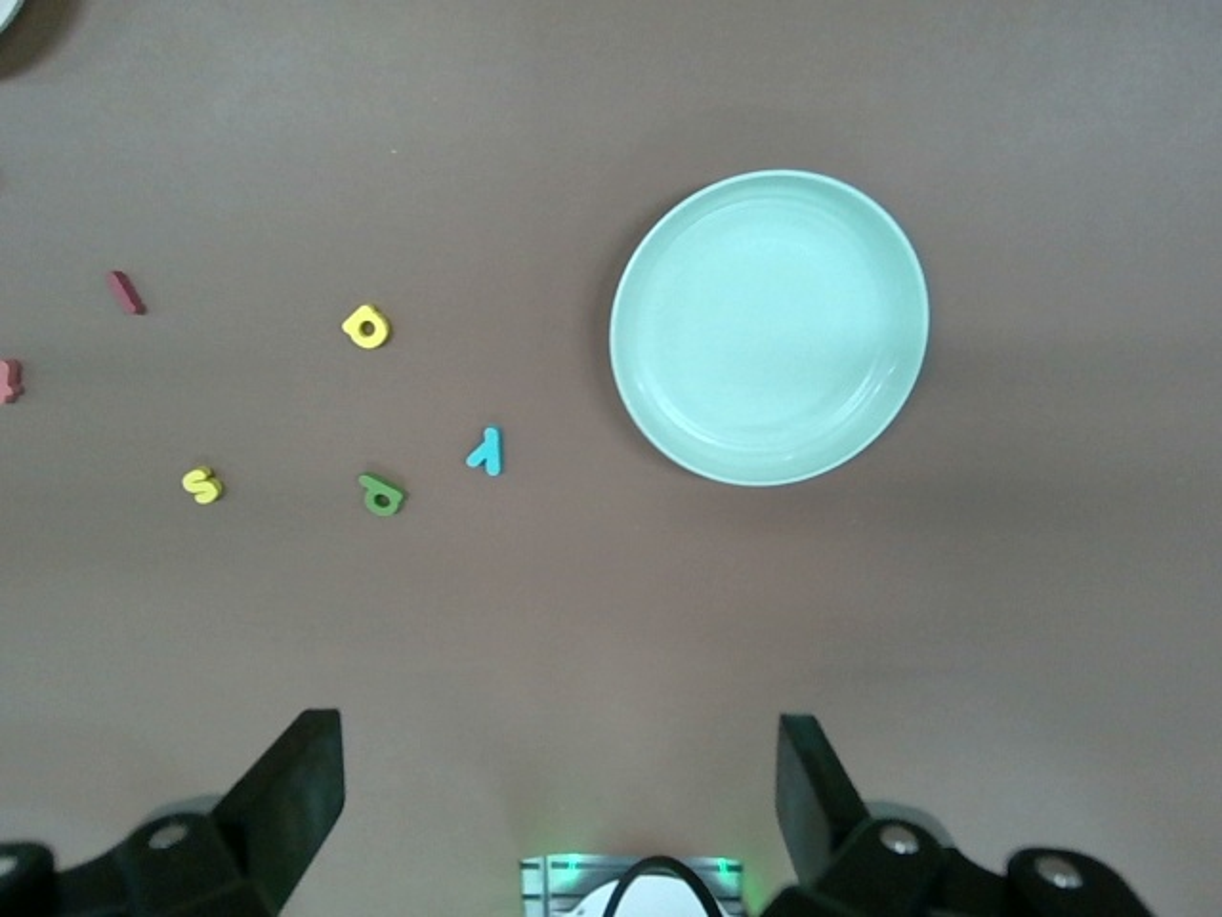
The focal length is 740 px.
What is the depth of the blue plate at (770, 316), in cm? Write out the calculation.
Actual size ≈ 19.7 cm
Opposite edges: (611, 327), (927, 327)
Size in pixels = 927 − 611 = 316 px
Distance from the camera = focal length × actual size / size in pixels = 740 × 19.7 / 316 = 46.1 cm
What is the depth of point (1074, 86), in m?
0.433
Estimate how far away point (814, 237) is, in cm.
45.9
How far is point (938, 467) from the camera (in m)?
0.518
